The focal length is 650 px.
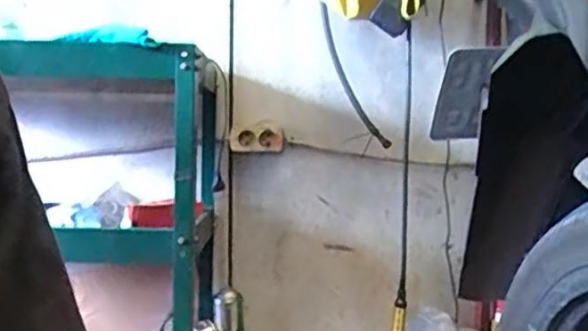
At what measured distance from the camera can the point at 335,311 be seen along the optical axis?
1.491 meters

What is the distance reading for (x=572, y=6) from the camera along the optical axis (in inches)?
14.88

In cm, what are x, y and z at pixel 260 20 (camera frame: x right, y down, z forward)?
(-7.9, -34.2, 154.6)

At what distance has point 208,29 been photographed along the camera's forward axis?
1.549 metres

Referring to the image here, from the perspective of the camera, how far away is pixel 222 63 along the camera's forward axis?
152.8 cm

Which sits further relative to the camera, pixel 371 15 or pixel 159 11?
pixel 159 11

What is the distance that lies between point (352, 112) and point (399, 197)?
21.5 cm

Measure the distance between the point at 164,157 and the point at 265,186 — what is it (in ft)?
0.789

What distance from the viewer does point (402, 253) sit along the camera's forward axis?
1.455 meters

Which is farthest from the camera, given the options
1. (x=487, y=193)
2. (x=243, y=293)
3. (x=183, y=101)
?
(x=243, y=293)

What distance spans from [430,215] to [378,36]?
417mm

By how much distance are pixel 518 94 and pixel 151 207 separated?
807 millimetres

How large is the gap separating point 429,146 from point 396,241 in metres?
0.231

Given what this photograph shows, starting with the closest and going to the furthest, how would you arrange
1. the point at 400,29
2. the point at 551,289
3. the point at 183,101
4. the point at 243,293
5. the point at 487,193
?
the point at 551,289
the point at 487,193
the point at 183,101
the point at 400,29
the point at 243,293

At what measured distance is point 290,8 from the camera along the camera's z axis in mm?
1521

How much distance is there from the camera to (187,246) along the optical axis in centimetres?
111.4

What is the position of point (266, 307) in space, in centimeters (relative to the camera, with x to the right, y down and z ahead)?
(-6.1, 32.1, 147.6)

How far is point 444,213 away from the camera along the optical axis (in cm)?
137.5

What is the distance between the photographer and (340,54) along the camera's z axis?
1.550m

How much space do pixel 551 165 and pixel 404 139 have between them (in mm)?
688

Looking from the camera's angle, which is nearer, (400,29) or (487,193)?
(487,193)

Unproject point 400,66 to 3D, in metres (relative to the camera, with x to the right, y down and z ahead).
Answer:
(0.235, -0.219, 1.441)

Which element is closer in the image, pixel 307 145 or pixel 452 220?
pixel 452 220
